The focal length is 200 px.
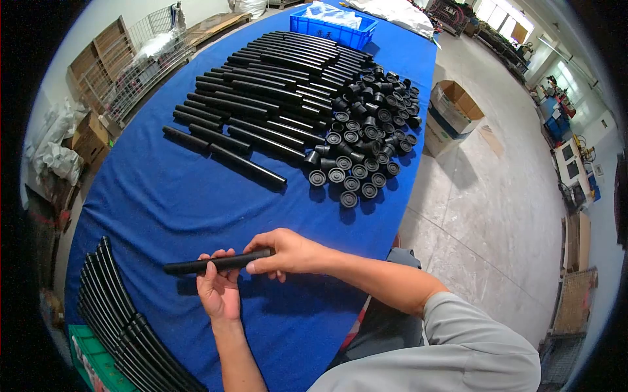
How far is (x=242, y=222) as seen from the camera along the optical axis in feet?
1.278

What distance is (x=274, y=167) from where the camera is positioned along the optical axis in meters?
0.438

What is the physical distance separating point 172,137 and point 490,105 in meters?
2.755

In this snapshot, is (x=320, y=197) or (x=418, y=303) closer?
(x=418, y=303)

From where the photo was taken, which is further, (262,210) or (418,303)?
(262,210)

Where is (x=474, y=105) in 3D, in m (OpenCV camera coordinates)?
(1.023, -0.645, 0.977)

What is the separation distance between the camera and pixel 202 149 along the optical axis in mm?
422

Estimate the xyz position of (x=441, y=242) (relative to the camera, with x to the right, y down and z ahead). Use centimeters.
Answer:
(73.8, 28.2, 110.3)

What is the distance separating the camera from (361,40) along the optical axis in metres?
0.589

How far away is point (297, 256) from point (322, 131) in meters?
0.308

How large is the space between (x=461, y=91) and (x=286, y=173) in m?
1.390

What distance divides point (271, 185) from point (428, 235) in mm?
1059

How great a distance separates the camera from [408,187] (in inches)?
18.37

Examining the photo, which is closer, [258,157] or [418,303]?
[418,303]

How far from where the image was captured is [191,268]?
302 mm

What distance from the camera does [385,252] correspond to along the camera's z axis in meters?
0.409

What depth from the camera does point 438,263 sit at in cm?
105.5

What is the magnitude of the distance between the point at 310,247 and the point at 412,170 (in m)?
0.349

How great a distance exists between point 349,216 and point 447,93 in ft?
3.752

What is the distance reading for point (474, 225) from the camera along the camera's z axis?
1.144 meters

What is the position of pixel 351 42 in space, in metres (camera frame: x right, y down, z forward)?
(0.103, -0.611, 0.602)
